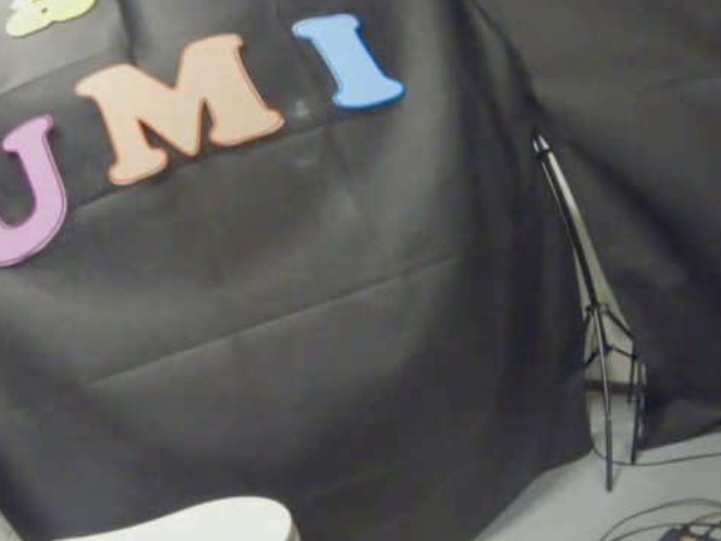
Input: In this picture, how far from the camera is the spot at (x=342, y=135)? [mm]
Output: 919 millimetres
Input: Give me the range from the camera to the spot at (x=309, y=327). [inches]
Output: 33.8 inches
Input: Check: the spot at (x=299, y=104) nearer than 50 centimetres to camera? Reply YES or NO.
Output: NO
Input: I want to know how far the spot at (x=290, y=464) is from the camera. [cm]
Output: 82.1 centimetres
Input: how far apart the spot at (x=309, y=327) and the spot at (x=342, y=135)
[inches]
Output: 17.2 inches
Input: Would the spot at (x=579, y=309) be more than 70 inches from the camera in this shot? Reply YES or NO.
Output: NO
